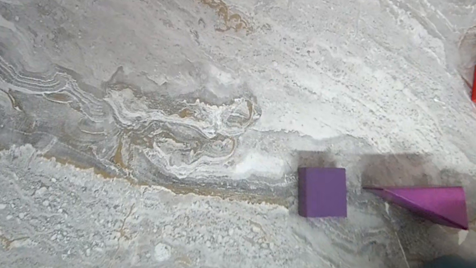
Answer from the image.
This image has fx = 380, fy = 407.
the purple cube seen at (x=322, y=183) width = 3.1 centimetres.
